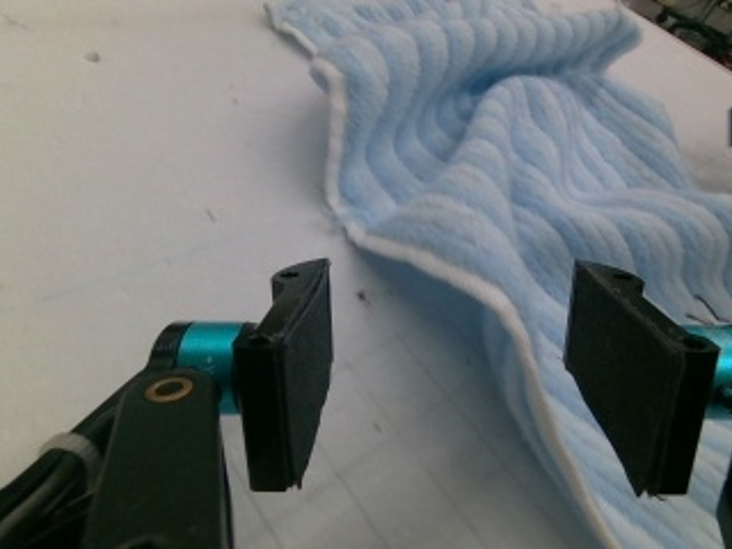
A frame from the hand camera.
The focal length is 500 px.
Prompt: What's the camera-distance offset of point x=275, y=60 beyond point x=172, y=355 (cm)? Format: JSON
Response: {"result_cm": 17.0}

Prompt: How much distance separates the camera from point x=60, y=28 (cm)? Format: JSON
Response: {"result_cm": 22.1}

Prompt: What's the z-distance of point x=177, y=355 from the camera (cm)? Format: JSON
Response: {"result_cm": 7.9}

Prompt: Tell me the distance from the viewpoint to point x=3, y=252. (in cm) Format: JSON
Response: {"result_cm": 14.4}

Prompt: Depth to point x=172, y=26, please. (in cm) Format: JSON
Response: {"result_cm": 24.5}

